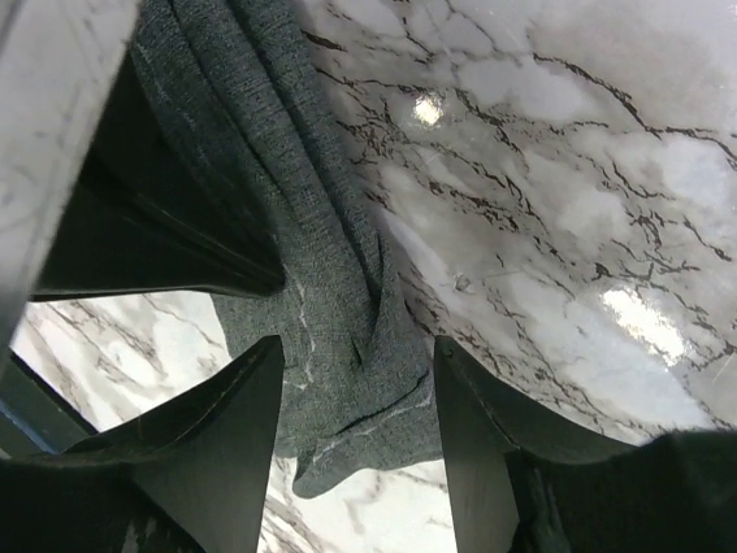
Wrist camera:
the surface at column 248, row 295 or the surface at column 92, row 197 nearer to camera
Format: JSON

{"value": "surface at column 92, row 197"}

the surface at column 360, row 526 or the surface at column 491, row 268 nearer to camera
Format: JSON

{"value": "surface at column 491, row 268"}

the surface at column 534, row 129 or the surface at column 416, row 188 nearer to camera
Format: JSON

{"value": "surface at column 534, row 129"}

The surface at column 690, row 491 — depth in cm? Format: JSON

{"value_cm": 3.3}

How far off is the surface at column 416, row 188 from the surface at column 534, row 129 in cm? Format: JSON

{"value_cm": 4.0}

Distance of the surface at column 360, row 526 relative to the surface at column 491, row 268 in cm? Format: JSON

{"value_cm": 16.8}

